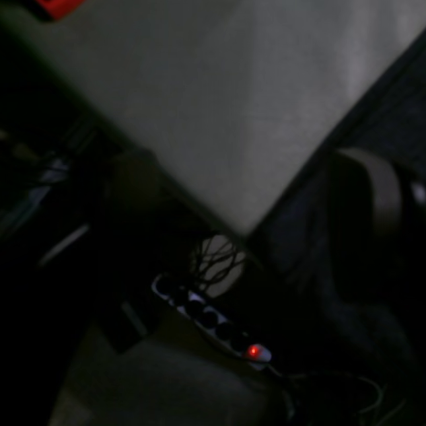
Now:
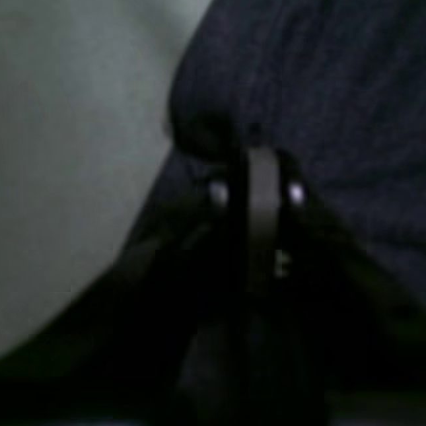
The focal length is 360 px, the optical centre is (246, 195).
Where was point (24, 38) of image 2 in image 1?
out of view
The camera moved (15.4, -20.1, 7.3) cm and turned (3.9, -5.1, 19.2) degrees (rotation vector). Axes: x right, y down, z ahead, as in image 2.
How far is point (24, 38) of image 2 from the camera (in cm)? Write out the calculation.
In image 1: out of view, so can't triangulate
Depth ≈ 14.0 cm
